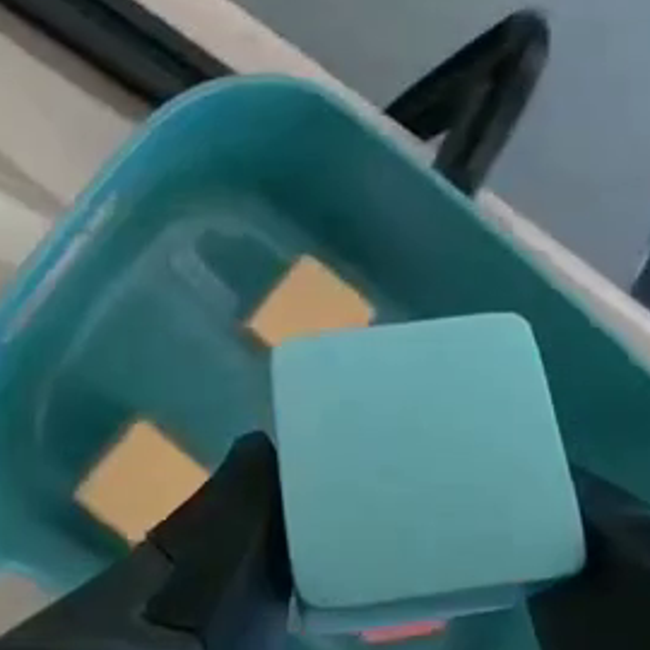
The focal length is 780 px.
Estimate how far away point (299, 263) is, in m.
0.239
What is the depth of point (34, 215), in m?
0.245
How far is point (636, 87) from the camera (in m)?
0.848
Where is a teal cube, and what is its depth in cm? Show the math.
Position in the image: (422, 463)
Endpoints: (406, 324), (443, 618)
Size in the image = √((443 - 406)² + (618 - 324)²) = 296 px
Actual size ≈ 3.3 cm
Depth = focal length × actual size / size in the image = 780 × 3.3 / 296 = 8.7 cm
